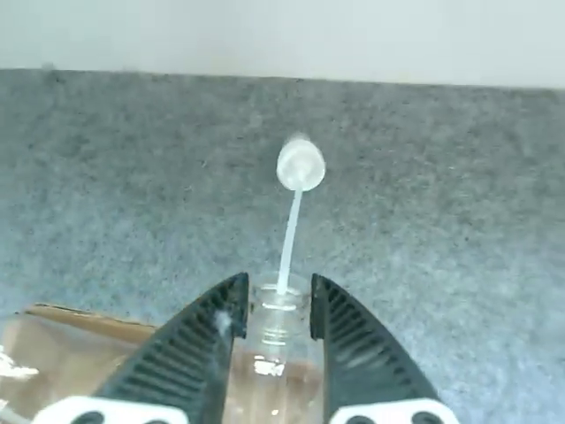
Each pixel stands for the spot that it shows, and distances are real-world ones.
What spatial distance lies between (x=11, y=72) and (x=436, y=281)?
32.6 centimetres

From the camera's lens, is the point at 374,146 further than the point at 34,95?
No

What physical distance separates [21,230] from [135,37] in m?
0.14

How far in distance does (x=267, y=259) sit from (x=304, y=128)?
87 millimetres

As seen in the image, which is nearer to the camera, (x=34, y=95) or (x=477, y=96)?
(x=477, y=96)

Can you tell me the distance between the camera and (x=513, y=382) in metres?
0.18

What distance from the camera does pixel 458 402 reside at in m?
0.18

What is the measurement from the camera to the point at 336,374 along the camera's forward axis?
3.45 inches

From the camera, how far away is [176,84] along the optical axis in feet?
0.91

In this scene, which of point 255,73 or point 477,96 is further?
point 255,73

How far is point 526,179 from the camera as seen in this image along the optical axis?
0.714 ft

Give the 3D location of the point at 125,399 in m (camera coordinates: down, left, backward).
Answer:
(0.036, 0.030, -0.077)

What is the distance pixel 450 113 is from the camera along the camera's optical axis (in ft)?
0.79

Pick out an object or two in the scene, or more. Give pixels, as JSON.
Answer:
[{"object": "clear bottle", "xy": [275, 346]}]

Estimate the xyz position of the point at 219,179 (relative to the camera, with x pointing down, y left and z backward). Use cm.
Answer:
(-2.0, 3.8, -23.9)

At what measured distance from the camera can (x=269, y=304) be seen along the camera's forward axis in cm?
13.4

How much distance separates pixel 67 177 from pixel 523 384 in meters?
0.27

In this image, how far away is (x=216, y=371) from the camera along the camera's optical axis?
9.0 centimetres
